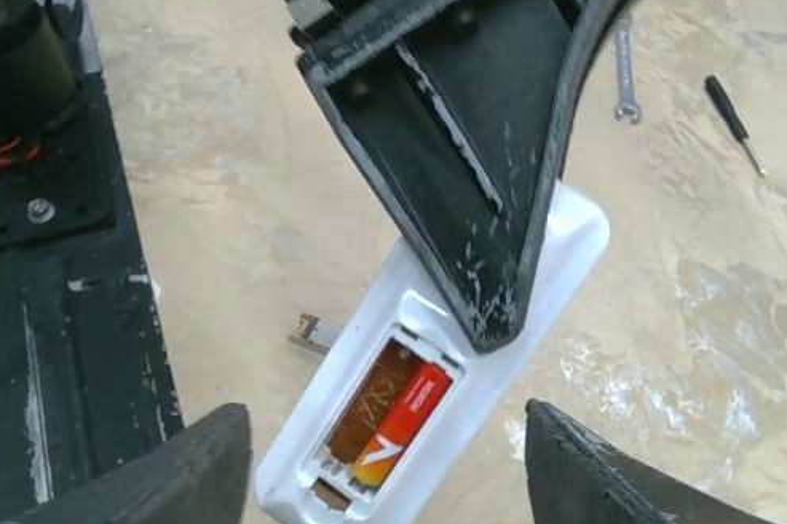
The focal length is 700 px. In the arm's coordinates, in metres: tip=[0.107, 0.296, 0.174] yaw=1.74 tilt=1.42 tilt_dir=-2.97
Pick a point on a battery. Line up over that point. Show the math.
Battery: pixel (430, 382)
Spot straight below the gripper: (387, 511)
Error right in the picture ≈ 0.012 m
Error up in the picture ≈ 0.026 m
Picture right, in the arm's axes = (cos(yaw), sin(yaw)) = (cos(1.74), sin(1.74)) = (-0.168, 0.986)
Picture up, in the arm's axes = (-sin(yaw), cos(yaw)) = (-0.986, -0.168)
Move = error right × picture right + error up × picture up = 0.012 × (-0.168, 0.986) + 0.026 × (-0.986, -0.168) = (-0.028, 0.007) m
Target = tip + move = (0.107, 0.296) + (-0.028, 0.007) = (0.079, 0.303) m
Length of the move = √((-0.028)² + 0.007²) = 0.029 m
Already lined up (within 0.02 m)? 0.029 ≥ 0.02, so no
